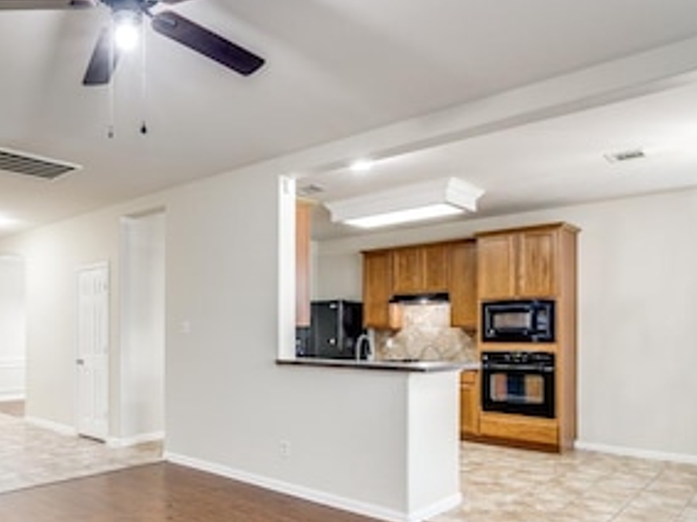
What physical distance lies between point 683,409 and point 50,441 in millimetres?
6557

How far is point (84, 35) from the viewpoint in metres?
2.67

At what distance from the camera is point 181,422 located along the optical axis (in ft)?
16.6

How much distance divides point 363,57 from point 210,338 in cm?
277

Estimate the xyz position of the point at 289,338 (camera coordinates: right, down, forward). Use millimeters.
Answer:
(-538, 658, 4689)

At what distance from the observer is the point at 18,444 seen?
5382mm

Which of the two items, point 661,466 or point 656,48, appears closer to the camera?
point 656,48

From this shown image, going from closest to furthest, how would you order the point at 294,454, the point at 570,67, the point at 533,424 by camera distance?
the point at 570,67, the point at 294,454, the point at 533,424

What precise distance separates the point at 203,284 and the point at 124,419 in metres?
1.96

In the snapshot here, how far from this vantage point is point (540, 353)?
21.9 feet

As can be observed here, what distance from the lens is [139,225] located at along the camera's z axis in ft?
20.2

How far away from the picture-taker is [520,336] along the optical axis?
6.79 meters

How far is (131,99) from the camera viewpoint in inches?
134

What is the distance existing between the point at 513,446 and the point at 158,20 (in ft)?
19.6

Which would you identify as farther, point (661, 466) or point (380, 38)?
point (661, 466)

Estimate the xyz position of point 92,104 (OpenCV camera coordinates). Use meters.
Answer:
(-1.62, -0.98, 3.41)

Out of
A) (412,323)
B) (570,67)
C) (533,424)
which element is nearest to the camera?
(570,67)

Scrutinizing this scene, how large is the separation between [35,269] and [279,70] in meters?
5.18

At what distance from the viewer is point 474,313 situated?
7230 millimetres

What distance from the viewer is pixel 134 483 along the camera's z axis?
4209 millimetres

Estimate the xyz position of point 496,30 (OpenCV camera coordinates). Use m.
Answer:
(0.60, -1.04, 3.17)

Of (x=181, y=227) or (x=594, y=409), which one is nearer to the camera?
(x=181, y=227)

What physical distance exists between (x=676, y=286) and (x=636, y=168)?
1527 mm
